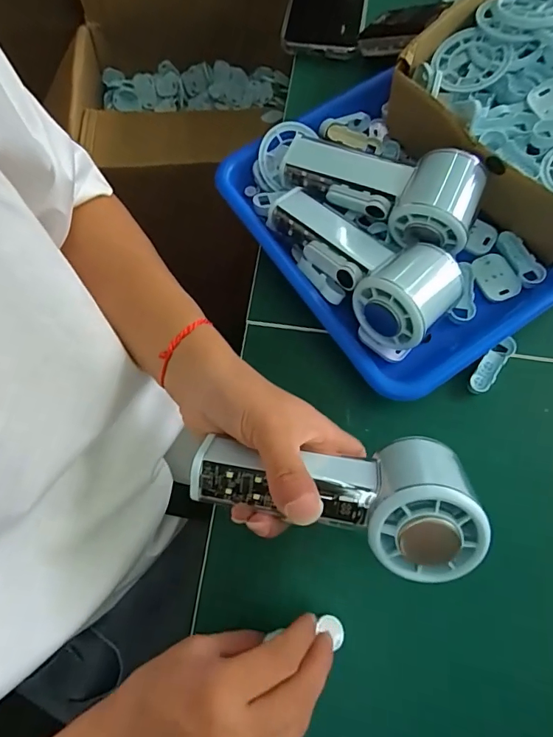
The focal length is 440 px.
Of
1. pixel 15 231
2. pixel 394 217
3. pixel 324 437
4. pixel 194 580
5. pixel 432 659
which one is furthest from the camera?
pixel 432 659

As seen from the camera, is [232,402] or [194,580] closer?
[232,402]

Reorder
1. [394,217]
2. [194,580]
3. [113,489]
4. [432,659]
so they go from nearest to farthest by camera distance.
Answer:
1. [113,489]
2. [394,217]
3. [194,580]
4. [432,659]

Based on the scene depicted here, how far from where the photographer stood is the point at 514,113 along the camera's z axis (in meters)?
0.323

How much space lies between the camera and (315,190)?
0.359 meters

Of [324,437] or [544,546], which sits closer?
[324,437]

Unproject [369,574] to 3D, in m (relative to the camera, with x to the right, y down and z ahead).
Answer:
(0.097, 0.216, 0.464)

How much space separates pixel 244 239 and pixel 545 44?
0.370 meters

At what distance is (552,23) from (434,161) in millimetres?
131

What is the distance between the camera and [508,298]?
34.4 centimetres

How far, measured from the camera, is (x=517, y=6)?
1.092 ft

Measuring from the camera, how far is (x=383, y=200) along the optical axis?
331mm

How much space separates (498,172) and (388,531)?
0.255m

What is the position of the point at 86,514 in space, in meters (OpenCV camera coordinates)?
(-0.118, 0.091, 0.275)

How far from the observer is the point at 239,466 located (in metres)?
0.243

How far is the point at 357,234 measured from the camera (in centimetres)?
33.3

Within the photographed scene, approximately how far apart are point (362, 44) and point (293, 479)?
0.424 meters

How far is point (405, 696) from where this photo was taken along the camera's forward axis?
407 mm

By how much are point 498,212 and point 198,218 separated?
1.279ft

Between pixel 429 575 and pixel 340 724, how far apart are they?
0.268 m

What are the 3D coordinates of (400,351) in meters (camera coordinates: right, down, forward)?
(0.091, -0.013, 0.325)

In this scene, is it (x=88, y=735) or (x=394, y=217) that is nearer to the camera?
(x=88, y=735)

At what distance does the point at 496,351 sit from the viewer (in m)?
0.334
